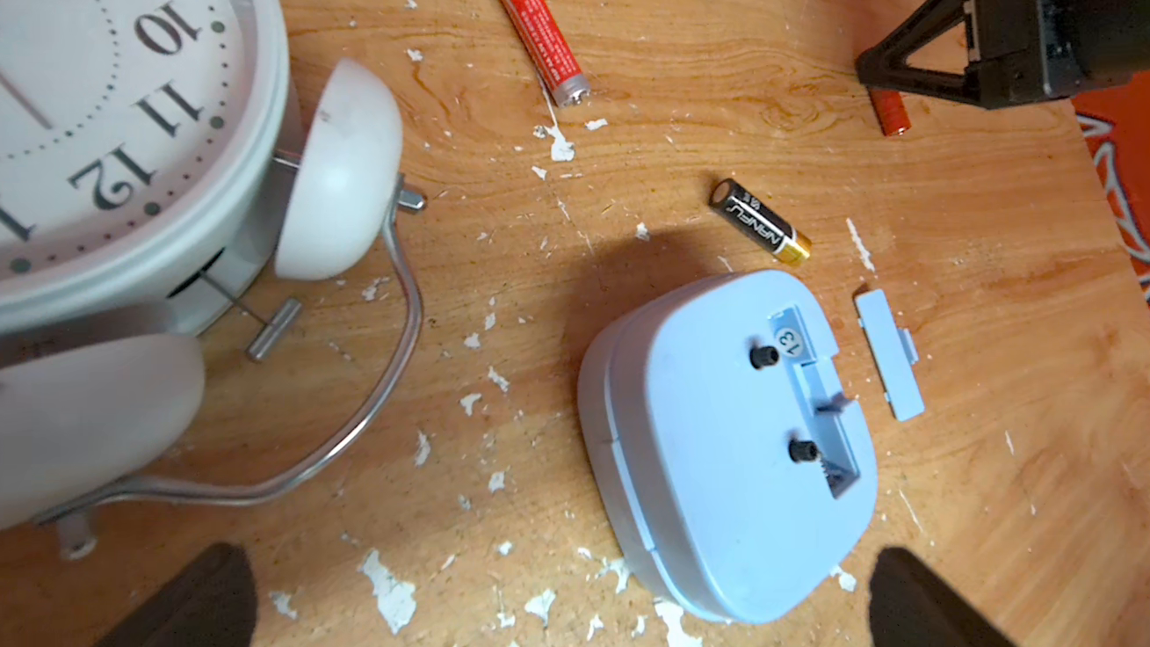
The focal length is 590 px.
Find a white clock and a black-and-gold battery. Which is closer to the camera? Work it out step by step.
White clock: pixel (12, 104), depth ≈ 10.2 cm
Black-and-gold battery: pixel (733, 199), depth ≈ 24.1 cm
Depths: 10.2 < 24.1
Closer: white clock
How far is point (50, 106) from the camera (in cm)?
10.5
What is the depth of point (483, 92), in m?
0.206
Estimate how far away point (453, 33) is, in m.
0.206
